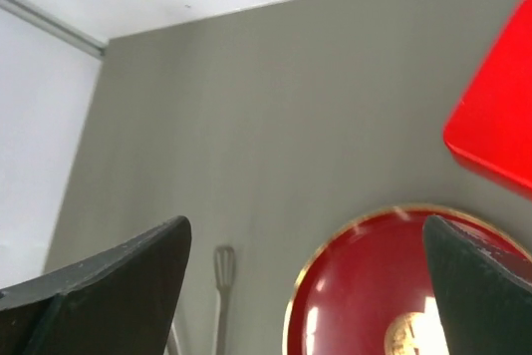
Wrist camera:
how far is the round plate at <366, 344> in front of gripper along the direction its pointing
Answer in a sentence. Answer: It's 0.051m.
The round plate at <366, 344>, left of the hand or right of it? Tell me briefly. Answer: Right!
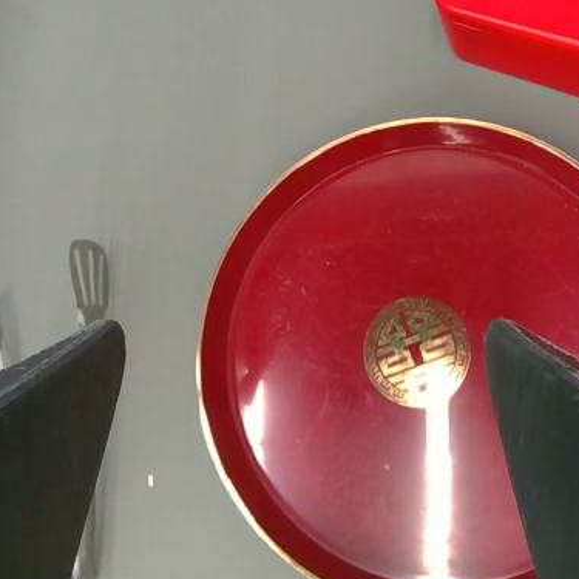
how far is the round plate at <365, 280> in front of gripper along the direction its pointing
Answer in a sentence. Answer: It's 0.172m.
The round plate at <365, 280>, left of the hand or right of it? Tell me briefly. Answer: Right!
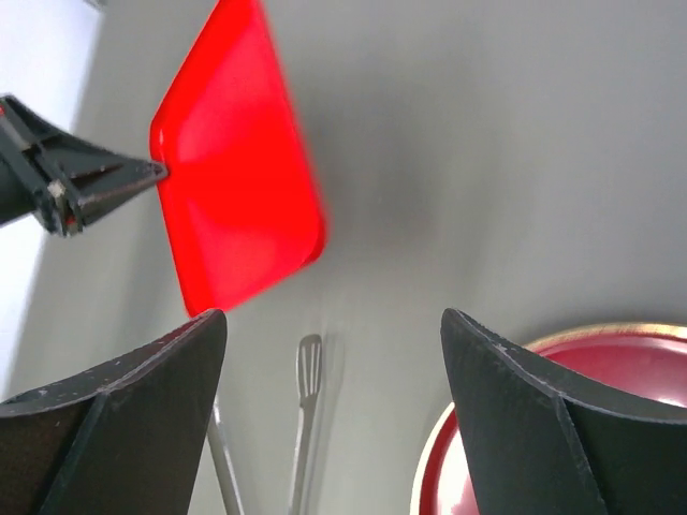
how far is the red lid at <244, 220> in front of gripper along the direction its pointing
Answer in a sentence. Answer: It's 0.126m.
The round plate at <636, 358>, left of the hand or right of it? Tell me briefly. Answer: Right!
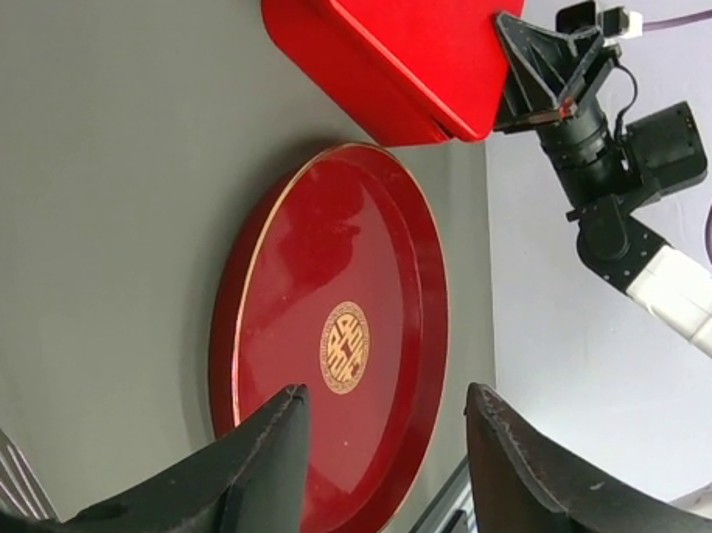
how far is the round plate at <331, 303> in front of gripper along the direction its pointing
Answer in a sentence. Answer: It's 0.217m.
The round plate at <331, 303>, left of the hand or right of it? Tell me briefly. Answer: Left!
